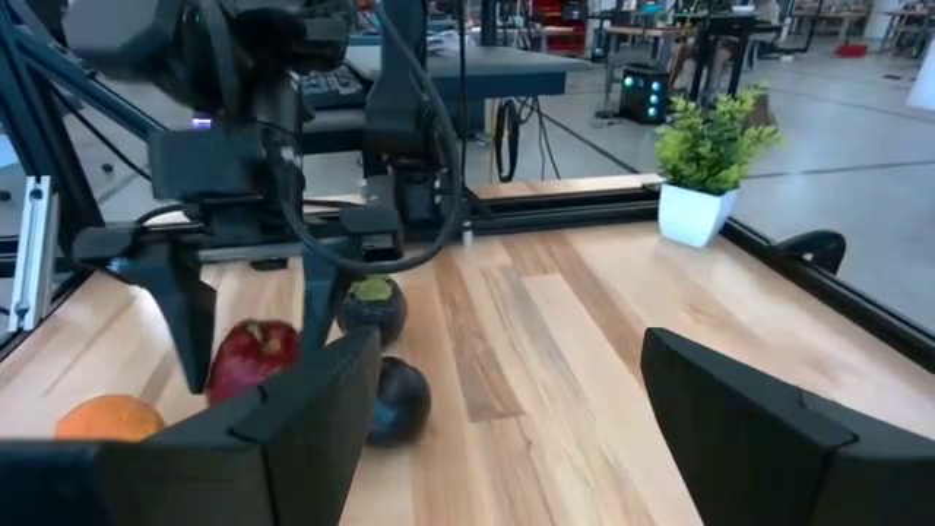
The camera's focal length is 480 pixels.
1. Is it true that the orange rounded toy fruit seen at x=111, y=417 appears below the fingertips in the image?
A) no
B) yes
B) yes
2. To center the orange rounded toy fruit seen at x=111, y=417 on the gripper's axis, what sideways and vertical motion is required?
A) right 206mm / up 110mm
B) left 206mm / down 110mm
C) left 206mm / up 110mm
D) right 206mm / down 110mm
B) left 206mm / down 110mm
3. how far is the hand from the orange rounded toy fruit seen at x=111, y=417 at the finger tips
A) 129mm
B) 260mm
B) 260mm
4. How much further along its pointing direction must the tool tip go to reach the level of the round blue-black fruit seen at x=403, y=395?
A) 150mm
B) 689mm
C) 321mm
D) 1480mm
A) 150mm
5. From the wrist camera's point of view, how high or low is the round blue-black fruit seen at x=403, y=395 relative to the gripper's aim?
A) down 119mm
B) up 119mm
A) down 119mm
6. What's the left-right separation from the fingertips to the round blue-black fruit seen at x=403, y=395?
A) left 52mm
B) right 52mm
A) left 52mm
